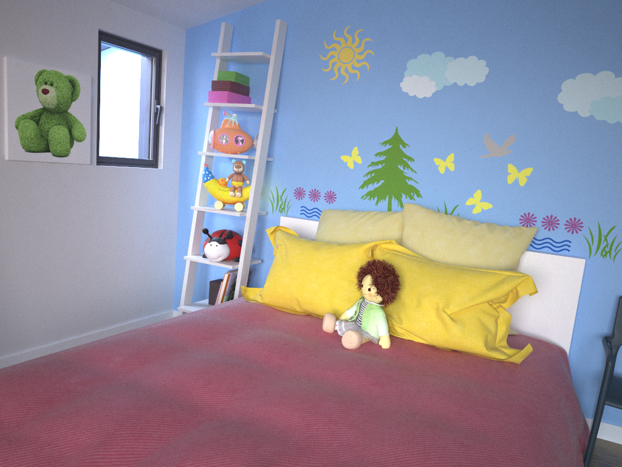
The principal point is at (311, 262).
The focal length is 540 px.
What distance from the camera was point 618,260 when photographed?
2339mm

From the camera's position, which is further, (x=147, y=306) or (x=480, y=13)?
(x=147, y=306)

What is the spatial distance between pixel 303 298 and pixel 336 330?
0.27 meters

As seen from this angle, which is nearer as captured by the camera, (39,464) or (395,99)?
(39,464)

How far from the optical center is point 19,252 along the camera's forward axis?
255cm

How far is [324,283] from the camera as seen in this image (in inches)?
88.3

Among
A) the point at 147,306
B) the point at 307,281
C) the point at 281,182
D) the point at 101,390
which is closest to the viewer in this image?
the point at 101,390

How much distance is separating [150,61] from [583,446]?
2.96 metres

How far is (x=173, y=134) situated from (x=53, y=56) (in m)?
0.88

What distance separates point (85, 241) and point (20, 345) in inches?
24.0

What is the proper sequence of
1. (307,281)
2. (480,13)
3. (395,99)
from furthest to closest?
1. (395,99)
2. (480,13)
3. (307,281)

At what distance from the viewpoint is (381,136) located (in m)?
2.78

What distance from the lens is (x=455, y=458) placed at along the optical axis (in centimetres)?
126

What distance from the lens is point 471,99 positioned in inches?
100

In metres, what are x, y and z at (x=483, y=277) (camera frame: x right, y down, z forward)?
(0.65, 0.05, 2.03)

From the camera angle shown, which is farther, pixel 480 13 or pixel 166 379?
pixel 480 13

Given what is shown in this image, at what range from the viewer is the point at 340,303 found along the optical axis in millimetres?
2224

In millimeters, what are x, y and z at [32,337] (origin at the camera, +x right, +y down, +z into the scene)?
(-1391, 372, 2685)

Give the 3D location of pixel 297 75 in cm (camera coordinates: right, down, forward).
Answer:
(-8, -103, 296)

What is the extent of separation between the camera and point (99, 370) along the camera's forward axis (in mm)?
1583

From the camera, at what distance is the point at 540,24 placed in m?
2.37

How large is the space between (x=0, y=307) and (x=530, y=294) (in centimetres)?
233

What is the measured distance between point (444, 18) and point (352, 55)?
1.61 ft
